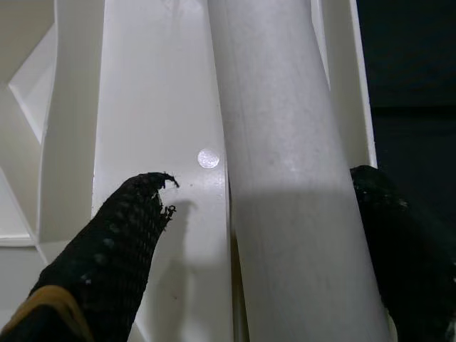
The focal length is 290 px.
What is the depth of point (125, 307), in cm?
6.6
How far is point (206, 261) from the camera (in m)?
0.145
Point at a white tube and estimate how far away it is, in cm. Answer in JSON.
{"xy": [311, 291], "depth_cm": 6.7}
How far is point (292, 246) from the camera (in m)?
0.071
